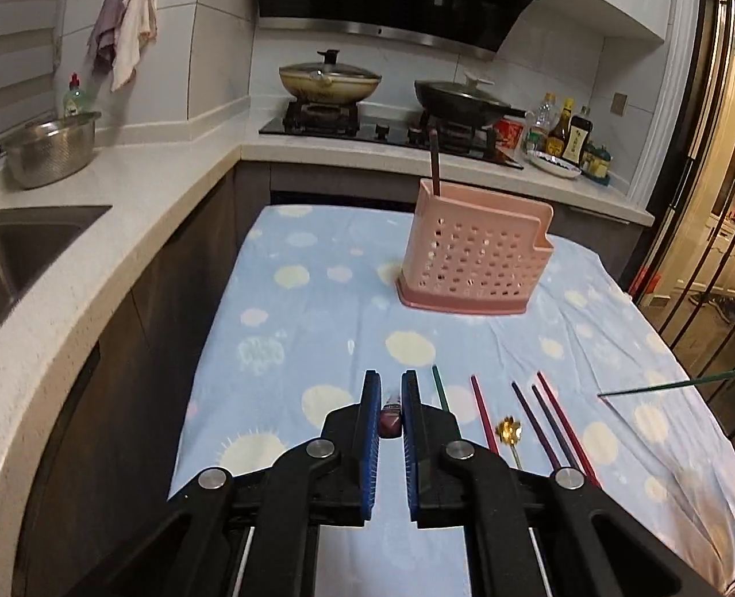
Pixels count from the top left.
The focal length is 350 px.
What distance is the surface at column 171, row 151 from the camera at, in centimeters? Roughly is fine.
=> Looks like 66 centimeters.
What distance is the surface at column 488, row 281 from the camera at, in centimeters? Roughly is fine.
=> Looks like 42 centimeters.
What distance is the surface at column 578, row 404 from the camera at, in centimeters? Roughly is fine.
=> Looks like 34 centimeters.
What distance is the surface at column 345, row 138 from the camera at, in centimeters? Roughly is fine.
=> Looks like 86 centimeters.
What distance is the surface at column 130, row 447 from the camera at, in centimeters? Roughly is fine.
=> Looks like 36 centimeters.
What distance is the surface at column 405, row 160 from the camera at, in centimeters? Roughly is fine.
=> Looks like 80 centimeters.
